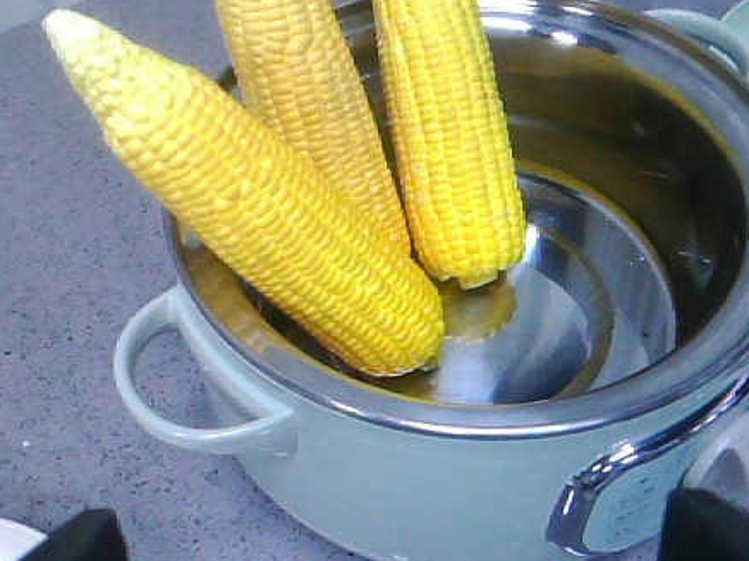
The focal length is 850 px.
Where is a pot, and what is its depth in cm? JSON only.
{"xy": [526, 458], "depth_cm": 26.8}
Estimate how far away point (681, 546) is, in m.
0.113
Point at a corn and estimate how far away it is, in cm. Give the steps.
Position in the image: (232, 180)
Endpoints: (45, 19), (431, 356)
Apparent span = sqrt((431 - 45)^2 + (356 - 19)^2) = 512 px
Real span ≈ 18.0 cm
Distance = focal length * real span / apparent span = 850 * 18.0 / 512 = 29.9 cm
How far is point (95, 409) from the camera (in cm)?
42.6
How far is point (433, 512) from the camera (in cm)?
29.3
